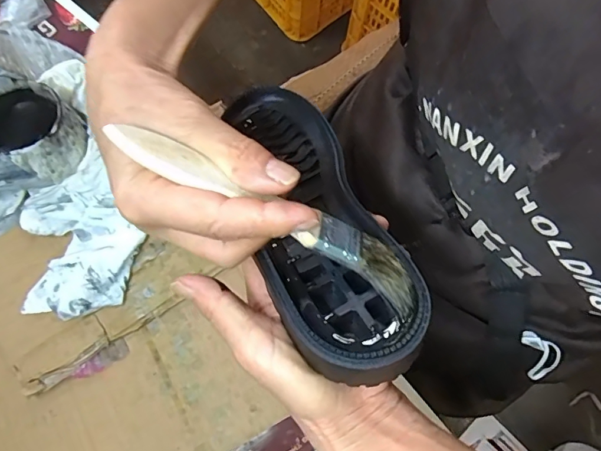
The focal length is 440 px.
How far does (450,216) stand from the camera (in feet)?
1.085

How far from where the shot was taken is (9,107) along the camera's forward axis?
36.7 centimetres

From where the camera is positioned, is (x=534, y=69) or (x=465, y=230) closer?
(x=534, y=69)

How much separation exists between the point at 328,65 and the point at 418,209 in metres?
0.369

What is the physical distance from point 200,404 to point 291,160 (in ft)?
0.652

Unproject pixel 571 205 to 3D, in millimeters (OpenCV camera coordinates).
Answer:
(113, -8, 188)

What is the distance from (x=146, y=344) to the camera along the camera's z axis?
35.2cm

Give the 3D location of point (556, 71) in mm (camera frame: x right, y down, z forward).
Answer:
(96, -58, 168)

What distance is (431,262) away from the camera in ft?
1.098

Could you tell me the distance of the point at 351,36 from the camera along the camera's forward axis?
124.3cm

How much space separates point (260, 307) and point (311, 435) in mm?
68

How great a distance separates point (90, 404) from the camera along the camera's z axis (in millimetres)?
338

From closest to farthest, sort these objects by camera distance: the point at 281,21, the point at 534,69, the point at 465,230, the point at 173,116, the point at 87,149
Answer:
1. the point at 534,69
2. the point at 173,116
3. the point at 465,230
4. the point at 87,149
5. the point at 281,21

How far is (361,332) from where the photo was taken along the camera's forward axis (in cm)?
21.9

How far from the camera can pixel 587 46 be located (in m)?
0.159

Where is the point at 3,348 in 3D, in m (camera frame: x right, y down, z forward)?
(-0.231, 0.096, 0.342)

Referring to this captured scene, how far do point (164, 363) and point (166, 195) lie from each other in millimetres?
207

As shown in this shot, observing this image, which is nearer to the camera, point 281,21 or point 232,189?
point 232,189

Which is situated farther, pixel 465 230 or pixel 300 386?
pixel 465 230

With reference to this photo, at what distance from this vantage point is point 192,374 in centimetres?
34.6

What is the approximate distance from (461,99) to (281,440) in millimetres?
282

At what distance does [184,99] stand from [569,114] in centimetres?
15.8

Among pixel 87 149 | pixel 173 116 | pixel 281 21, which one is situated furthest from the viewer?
pixel 281 21
